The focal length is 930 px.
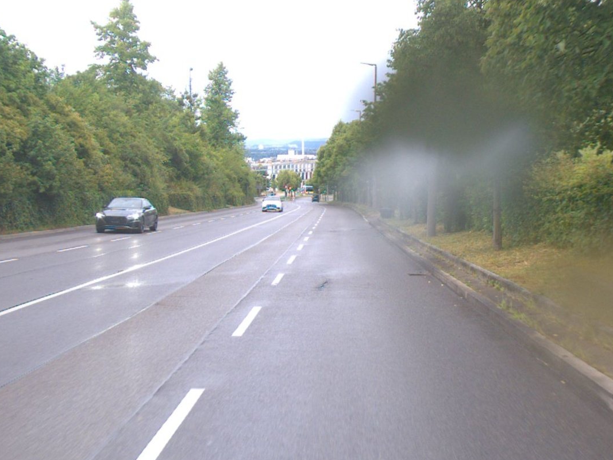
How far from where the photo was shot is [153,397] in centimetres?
729

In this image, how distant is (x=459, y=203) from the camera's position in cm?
3194

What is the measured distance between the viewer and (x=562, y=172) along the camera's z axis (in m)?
17.3

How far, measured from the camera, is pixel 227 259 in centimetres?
2337

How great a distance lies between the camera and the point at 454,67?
1979 centimetres

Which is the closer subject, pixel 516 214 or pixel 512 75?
pixel 512 75

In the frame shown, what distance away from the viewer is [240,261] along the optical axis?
2244 centimetres

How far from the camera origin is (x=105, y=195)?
46722 mm

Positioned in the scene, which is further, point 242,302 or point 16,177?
point 16,177

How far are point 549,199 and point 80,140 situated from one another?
30.4 metres

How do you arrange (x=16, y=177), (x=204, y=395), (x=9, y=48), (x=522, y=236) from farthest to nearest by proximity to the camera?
(x=9, y=48)
(x=16, y=177)
(x=522, y=236)
(x=204, y=395)

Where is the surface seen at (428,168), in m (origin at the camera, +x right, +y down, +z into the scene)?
(4.02, -1.92, 30.21)

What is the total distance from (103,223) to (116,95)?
25.7m

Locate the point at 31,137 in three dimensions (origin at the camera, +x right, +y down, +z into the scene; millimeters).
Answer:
(-10746, -3483, 36854)

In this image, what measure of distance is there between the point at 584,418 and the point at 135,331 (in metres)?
5.70

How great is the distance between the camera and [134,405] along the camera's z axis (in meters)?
7.14

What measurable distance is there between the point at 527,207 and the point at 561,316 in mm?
9493

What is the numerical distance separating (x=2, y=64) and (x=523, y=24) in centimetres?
3472

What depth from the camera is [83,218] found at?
137 feet

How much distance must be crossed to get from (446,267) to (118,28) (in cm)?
5318

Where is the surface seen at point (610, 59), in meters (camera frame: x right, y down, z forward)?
(3.49, -1.86, 10.46)

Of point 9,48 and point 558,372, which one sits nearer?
point 558,372

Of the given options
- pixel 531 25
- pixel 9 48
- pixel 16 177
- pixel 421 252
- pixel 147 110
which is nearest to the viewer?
pixel 531 25
